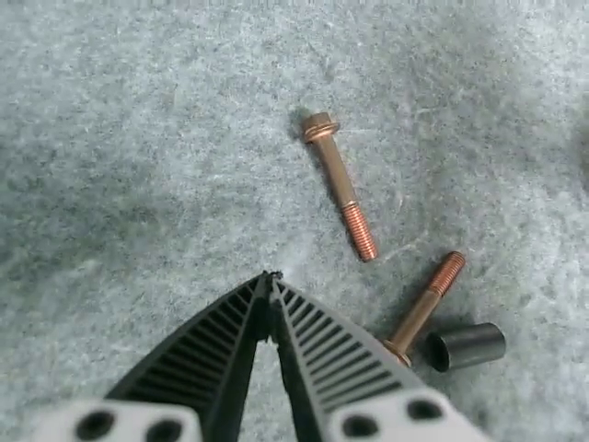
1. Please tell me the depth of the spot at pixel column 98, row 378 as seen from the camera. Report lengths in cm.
15.7 cm
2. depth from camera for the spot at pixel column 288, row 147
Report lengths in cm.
20.6 cm
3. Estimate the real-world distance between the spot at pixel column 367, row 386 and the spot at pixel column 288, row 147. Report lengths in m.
0.142 m
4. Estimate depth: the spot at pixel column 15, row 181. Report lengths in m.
0.165 m
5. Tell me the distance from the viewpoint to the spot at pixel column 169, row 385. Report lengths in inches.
3.4 in
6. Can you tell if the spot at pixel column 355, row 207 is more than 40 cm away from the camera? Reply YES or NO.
NO
